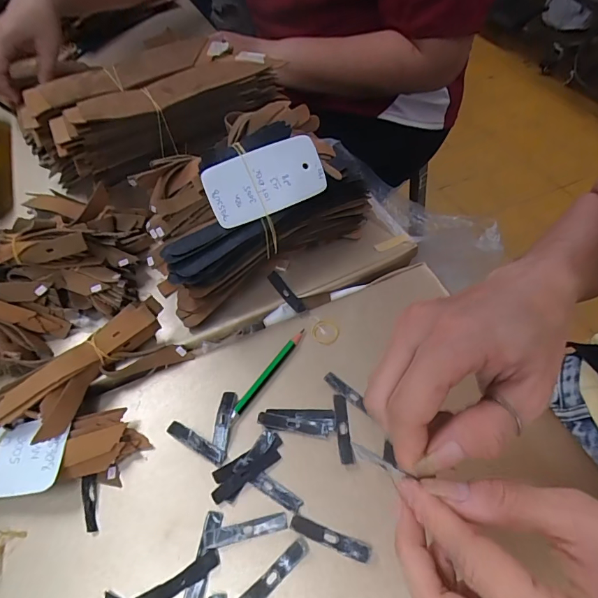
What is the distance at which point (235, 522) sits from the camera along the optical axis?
27.4 centimetres

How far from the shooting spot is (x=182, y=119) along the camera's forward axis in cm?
42.8

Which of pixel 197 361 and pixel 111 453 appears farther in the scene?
pixel 197 361

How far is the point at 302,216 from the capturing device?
37.5 centimetres

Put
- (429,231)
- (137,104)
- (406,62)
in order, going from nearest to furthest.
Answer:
(137,104) < (406,62) < (429,231)

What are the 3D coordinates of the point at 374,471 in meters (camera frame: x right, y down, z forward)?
(0.053, 0.120, 0.288)

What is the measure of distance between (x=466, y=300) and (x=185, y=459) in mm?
224

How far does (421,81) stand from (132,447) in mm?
596

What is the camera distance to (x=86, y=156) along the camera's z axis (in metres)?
0.404

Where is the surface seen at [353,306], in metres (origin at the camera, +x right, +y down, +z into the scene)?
(0.050, 0.007, 0.377)

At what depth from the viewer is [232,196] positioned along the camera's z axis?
1.131ft

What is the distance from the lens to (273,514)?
276mm

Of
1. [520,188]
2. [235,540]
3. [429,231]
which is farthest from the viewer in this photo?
[520,188]

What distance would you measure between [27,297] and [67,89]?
0.733 ft

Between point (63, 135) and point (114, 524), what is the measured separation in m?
0.331

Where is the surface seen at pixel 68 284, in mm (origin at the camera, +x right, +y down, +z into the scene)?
(-199, -12, 355)

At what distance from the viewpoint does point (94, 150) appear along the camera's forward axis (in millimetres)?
403

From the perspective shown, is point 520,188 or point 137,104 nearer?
point 137,104

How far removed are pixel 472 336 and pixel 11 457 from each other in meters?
0.303

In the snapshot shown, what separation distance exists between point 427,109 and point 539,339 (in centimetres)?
66.4

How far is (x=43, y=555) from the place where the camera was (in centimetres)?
26.6

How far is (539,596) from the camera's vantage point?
13.8 centimetres

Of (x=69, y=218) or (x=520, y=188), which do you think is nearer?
(x=69, y=218)
